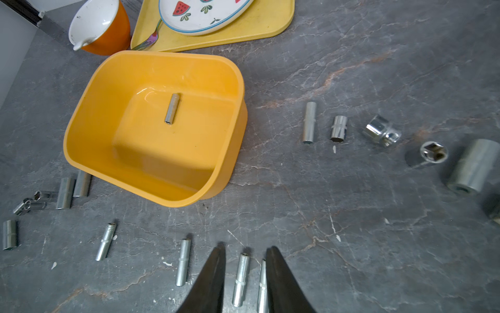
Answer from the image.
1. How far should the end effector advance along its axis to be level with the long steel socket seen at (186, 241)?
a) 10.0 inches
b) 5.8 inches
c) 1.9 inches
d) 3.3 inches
d
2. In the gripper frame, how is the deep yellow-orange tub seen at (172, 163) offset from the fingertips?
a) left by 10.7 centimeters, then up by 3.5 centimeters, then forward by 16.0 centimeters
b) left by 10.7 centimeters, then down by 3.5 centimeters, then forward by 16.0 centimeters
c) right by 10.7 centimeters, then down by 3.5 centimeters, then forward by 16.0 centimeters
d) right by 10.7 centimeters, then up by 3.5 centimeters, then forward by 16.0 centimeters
b
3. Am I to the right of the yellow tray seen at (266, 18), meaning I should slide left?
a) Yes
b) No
b
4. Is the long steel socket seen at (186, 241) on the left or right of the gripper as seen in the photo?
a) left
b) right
a
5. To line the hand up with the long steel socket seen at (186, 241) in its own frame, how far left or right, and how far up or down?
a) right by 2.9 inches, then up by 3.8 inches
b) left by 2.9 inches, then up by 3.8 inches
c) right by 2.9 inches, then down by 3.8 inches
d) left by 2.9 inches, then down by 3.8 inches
d
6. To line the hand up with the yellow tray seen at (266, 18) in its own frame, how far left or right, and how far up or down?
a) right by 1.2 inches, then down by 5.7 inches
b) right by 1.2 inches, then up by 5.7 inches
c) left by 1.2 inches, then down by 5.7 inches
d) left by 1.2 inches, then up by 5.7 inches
b
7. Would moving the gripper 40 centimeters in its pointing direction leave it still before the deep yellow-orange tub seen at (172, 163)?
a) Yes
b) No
b
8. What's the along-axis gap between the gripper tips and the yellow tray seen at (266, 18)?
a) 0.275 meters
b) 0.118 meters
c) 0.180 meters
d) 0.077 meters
a
